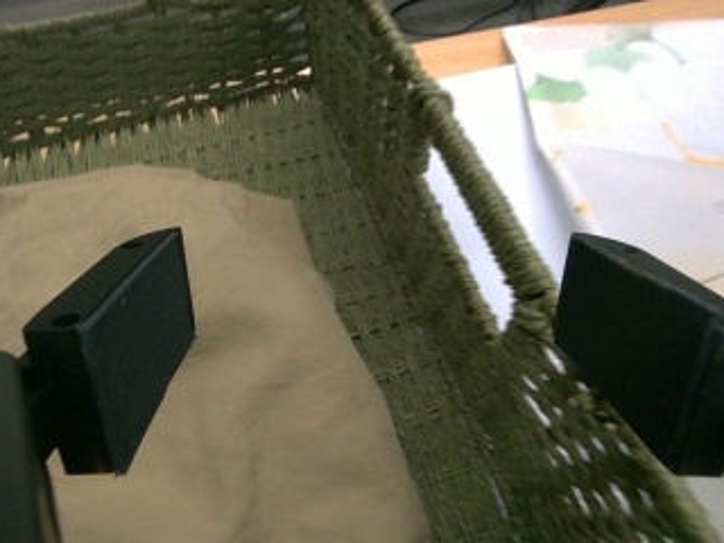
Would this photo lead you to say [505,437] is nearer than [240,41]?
Yes

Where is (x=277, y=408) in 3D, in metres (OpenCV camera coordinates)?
(-0.032, 0.052, 0.184)

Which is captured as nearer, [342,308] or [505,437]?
[505,437]

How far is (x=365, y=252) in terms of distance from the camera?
272 millimetres

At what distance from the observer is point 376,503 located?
0.183 metres

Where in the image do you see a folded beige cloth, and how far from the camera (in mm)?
(236, 374), 183 mm

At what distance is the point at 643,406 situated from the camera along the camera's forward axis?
0.279 feet

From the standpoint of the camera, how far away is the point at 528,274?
0.145 m

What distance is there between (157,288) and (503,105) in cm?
30.9

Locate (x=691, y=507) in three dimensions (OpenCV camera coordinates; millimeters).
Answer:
(76, 55, 116)

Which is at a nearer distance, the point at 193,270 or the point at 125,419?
the point at 125,419

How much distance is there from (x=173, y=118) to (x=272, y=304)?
17.5cm

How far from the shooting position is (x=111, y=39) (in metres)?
0.260

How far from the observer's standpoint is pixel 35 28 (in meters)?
0.243

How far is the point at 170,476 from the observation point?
0.559 feet

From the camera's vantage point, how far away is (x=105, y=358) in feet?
0.232

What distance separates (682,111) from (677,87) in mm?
25

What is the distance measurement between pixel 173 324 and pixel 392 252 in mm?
182
